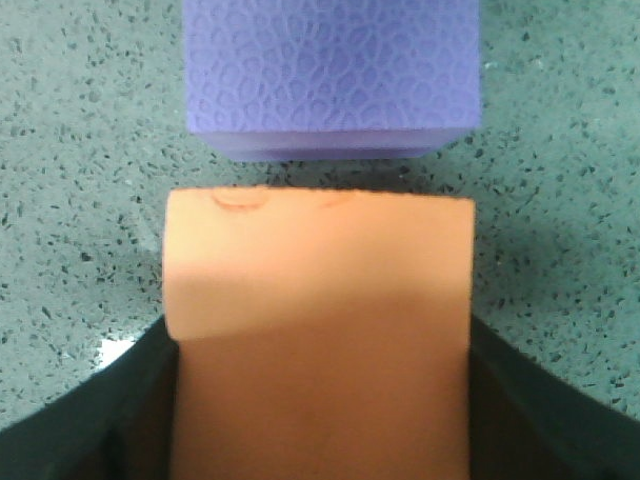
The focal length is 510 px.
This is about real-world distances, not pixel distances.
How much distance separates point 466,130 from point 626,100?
89 millimetres

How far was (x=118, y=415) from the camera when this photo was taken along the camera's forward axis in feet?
0.240

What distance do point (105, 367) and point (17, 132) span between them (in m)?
0.113

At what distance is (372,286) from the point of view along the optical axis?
3.75 inches

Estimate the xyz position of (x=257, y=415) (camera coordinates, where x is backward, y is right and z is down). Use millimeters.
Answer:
(-95, -11, 32)

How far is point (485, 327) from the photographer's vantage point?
10.3 centimetres

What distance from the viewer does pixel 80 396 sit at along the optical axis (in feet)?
0.256

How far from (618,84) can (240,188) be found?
134mm

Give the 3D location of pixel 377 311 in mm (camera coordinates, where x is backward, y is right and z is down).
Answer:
(-95, 10, 13)

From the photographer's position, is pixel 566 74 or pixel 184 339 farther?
pixel 566 74

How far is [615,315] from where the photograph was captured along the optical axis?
0.167 meters

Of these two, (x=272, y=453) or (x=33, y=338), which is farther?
(x=33, y=338)

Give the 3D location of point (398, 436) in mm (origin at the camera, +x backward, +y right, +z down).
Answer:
(-96, 14, 36)

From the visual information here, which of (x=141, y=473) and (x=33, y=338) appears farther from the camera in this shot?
(x=33, y=338)

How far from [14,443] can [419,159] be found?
131 mm

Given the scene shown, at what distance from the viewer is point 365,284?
3.75 inches

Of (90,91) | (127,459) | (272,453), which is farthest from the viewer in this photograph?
(90,91)

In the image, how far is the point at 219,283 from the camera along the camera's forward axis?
9.5cm

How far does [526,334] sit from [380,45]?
0.354 feet

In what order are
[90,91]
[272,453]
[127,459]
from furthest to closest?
1. [90,91]
2. [272,453]
3. [127,459]

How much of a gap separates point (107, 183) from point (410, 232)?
0.110 metres

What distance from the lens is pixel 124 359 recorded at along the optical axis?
89mm

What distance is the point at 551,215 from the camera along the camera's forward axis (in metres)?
0.165
